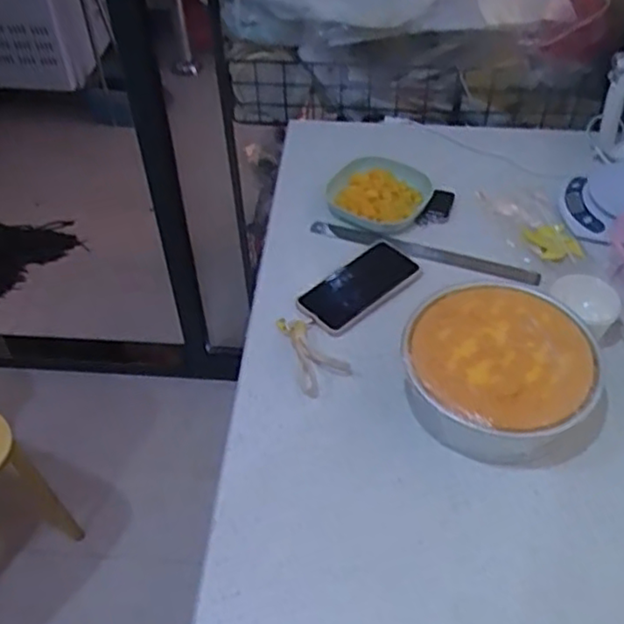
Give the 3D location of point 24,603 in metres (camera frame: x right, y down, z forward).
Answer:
(-0.614, 0.623, 1.452)

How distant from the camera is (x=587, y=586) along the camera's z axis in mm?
641

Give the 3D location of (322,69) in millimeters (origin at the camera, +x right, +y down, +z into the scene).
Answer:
(18, -413, 1174)

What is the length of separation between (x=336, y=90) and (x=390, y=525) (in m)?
0.803

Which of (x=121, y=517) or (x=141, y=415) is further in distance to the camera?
(x=141, y=415)

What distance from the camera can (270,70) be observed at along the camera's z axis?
48.40 inches

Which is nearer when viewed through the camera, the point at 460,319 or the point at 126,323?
the point at 460,319

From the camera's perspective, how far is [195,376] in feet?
6.211

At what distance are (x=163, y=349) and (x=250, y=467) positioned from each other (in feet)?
4.224

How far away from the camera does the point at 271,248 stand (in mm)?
911

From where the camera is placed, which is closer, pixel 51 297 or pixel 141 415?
pixel 141 415

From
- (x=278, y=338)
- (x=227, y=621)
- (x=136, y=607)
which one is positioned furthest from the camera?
(x=136, y=607)

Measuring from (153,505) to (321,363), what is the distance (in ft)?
3.124

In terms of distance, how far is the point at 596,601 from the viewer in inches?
24.85

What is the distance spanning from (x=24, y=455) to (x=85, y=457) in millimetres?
144

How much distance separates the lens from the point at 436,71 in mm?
1138

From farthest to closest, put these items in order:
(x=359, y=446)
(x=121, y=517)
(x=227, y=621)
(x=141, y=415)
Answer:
1. (x=141, y=415)
2. (x=121, y=517)
3. (x=359, y=446)
4. (x=227, y=621)

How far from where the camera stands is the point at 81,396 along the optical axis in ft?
6.057

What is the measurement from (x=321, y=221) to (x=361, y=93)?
352 millimetres

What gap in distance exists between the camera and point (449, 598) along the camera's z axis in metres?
0.636

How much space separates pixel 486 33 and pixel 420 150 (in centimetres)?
21.3

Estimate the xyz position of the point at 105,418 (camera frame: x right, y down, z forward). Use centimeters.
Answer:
(-53.9, 27.9, 178.1)

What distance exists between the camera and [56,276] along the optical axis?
2186mm
